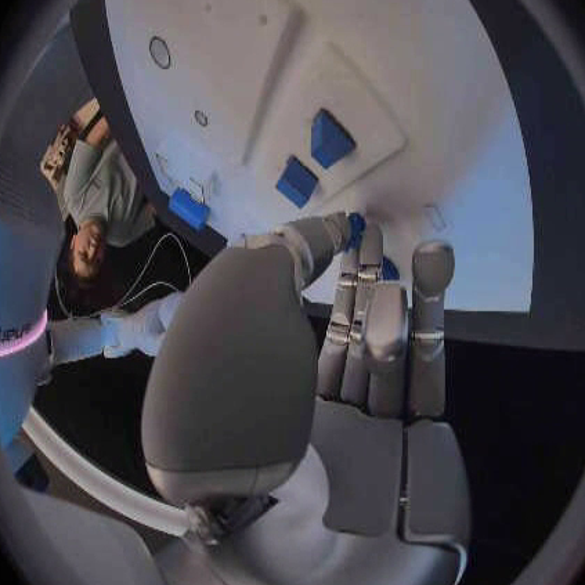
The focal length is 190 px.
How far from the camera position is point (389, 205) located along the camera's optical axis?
0.354ft

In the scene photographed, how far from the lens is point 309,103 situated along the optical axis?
0.238 feet

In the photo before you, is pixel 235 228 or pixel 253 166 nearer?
pixel 253 166

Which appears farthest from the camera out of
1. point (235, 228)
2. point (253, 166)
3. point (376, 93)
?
point (235, 228)

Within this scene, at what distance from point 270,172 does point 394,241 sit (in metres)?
0.106

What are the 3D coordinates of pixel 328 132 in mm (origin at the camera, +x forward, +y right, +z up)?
(73, 16, 59)

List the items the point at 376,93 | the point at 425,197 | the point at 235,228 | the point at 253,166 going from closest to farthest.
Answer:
the point at 376,93 → the point at 425,197 → the point at 253,166 → the point at 235,228

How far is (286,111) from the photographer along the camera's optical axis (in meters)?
0.081

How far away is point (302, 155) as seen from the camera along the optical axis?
4.00 inches

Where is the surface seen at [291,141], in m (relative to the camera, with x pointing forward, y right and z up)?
(0.097, -0.002, 0.071)

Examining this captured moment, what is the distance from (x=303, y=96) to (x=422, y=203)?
0.084 m

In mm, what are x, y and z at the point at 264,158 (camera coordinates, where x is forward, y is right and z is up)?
(124, -21, 79)

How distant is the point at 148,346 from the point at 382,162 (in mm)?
466

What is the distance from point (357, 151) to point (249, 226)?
0.184 metres

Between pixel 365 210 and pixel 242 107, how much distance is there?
9.9 cm

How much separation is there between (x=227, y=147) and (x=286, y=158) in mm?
54

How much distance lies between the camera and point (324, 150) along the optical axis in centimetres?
7.4

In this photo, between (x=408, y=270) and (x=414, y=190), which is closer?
(x=414, y=190)

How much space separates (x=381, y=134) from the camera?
0.225 feet

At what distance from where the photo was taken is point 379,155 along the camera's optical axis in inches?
3.05

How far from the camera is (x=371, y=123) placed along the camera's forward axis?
6.7 centimetres

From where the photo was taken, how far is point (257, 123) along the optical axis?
0.100m
